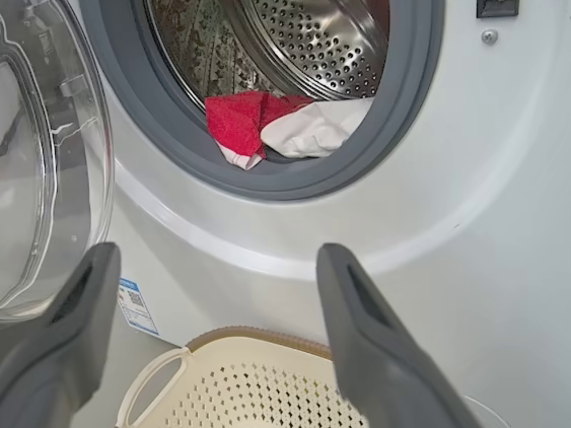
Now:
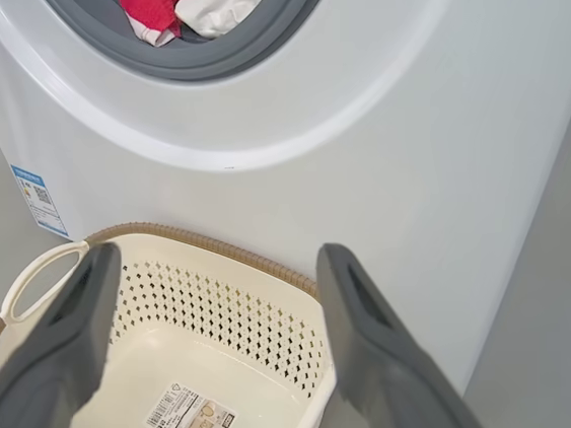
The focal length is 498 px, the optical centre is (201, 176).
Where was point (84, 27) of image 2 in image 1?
[181, 154]
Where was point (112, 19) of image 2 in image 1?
[203, 148]
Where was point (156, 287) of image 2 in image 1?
[252, 387]
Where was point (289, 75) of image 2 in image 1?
[380, 194]
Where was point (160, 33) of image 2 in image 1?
[249, 158]
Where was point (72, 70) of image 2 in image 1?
[168, 189]
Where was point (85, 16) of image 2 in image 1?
[182, 145]
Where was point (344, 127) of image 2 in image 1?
[440, 241]
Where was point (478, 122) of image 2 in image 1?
out of view
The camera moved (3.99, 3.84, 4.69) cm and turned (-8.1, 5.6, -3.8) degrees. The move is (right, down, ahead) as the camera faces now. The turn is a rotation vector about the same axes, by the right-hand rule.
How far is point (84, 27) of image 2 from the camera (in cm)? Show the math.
Match in image 1: (181, 154)
Lens distortion: small
Without the rotation = (181, 154) rotated by (8.1, -5.6, 3.8) degrees = (135, 79)
Shift in y = 79 - 27 = 52 px
Pixels from centre = 79 - 176 = -97 px
Depth = (focal length * move down - pixels from centre * move ahead) / shift = (498 * 3.84 - (-97) * 4.69) / 52 = (1912.32 - (-454.93)) / 52 = 2367.25 / 52 = 45.5 cm
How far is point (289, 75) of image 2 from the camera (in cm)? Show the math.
Match in image 1: (380, 194)
Lens distortion: small
Without the rotation = (380, 194) rotated by (8.1, -5.6, 3.8) degrees = (328, 134)
Shift in y = 134 - 75 = 59 px
Pixels from centre = 134 - 176 = -42 px
Depth = (focal length * move down - pixels from centre * move ahead) / shift = (498 * 3.84 - (-42) * 4.69) / 59 = (1912.32 - (-196.98)) / 59 = 2109.3 / 59 = 35.8 cm
